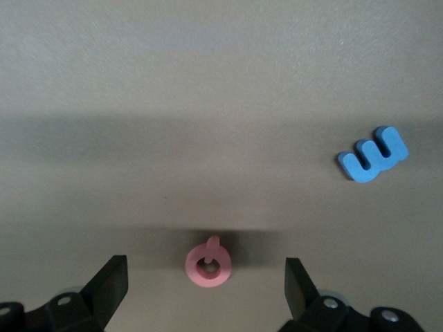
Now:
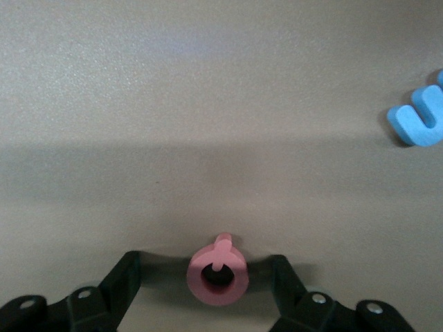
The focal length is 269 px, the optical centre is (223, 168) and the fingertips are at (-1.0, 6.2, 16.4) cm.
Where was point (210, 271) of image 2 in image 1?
[202, 263]
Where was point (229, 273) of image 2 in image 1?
[217, 265]
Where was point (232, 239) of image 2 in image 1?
[220, 240]
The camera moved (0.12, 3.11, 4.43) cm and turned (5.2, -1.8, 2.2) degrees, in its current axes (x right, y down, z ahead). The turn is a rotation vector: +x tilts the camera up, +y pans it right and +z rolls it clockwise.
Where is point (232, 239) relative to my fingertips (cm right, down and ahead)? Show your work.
In image 1: (220, 240)
Lens distortion: small
Without the rotation = (220, 240) rotated by (-5.2, 1.8, -2.2) degrees = (232, 267)
Shift in y = 267 - 239 = 28 px
Pixels from centre = 267 - 168 = 99 px
Depth = (focal length * move down - pixels from centre * move ahead) / shift = (269 * 3.11 - 99 * 4.43) / 28 = (836.59 - 438.57) / 28 = 398.02 / 28 = 14.2 cm
Right of the camera = (x - centre x) * depth / focal length = (232 - 223) * 14.2 / 269 = 0.5 cm
Down from the camera = (y - centre y) * depth / focal length = (239 - 168) * 14.2 / 269 = 3.7 cm
From the fingertips = (right, down, depth) - fingertips = (0.5, 3.7, 14.2) - (-1.0, 6.2, 16.4) = (1.5, -2.5, -2.2) cm
Between the fingers? no
